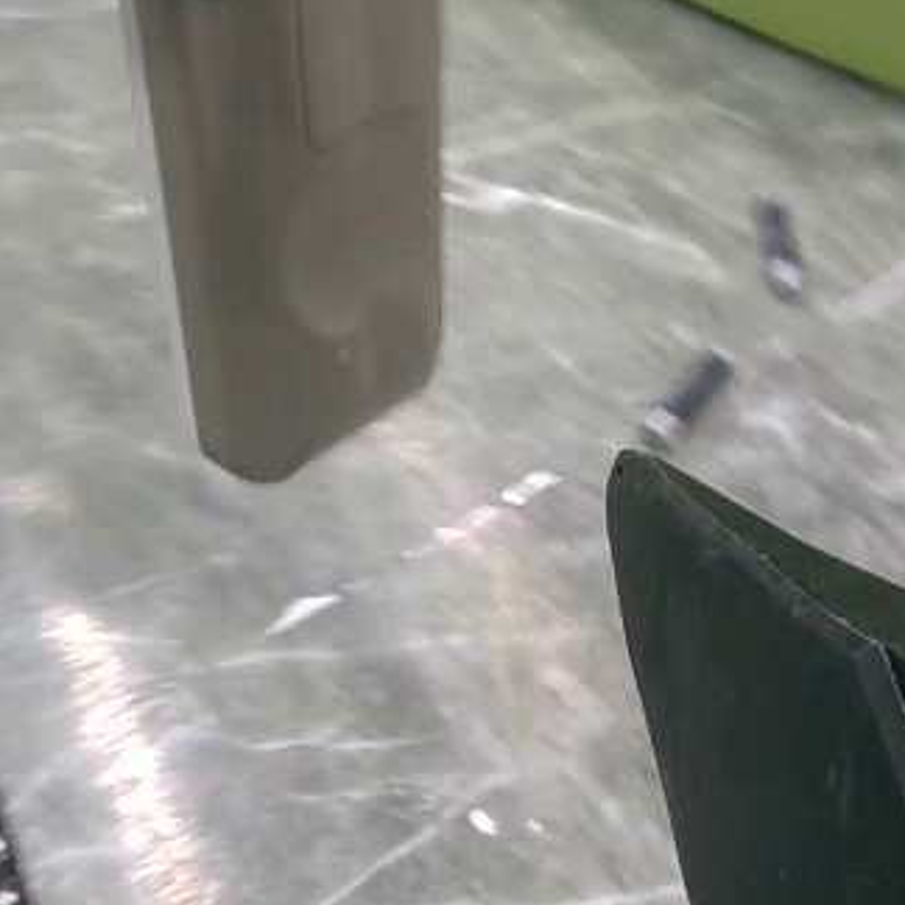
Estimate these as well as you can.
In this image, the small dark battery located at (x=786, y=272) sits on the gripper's right.
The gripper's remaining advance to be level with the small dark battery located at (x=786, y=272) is 0.20 meters.
